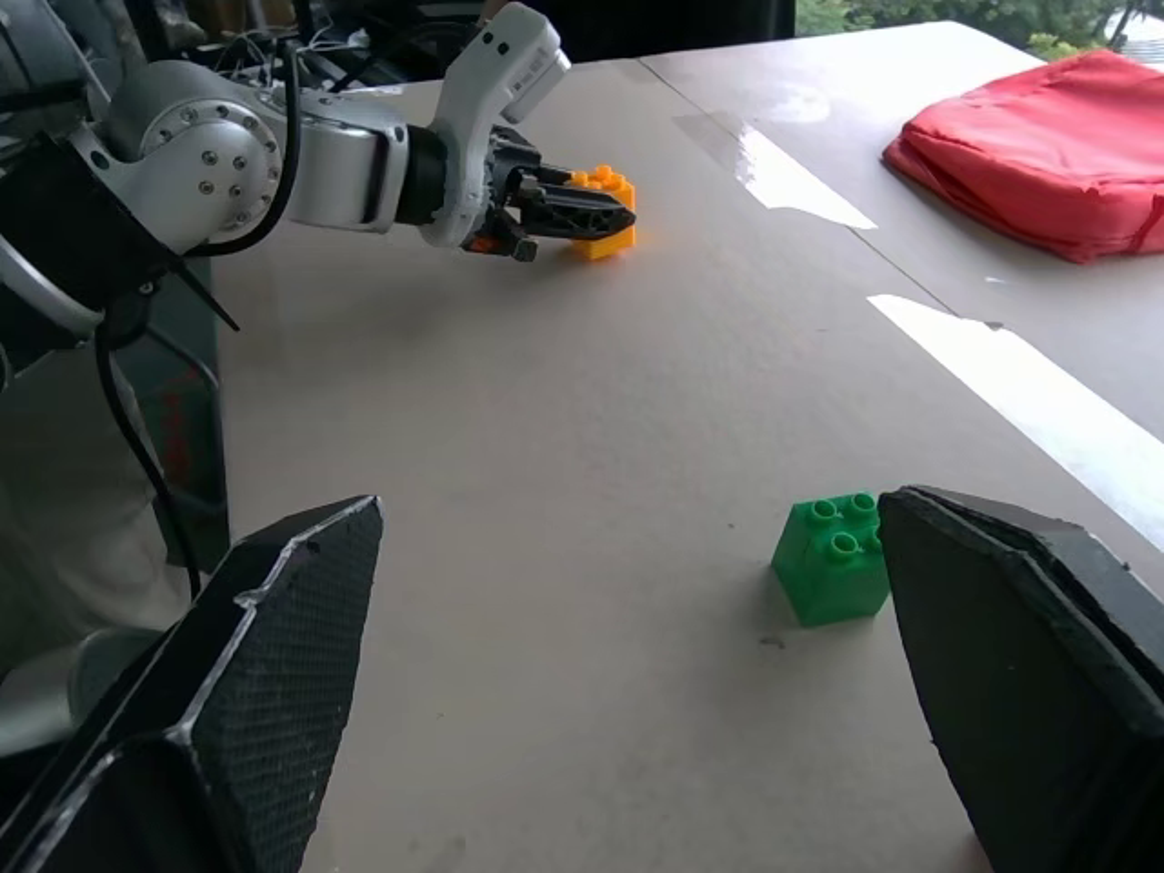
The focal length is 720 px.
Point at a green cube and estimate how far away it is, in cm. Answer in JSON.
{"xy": [826, 562], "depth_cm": 23.5}
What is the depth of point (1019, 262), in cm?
42.3
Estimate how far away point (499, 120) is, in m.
0.360
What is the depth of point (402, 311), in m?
0.384
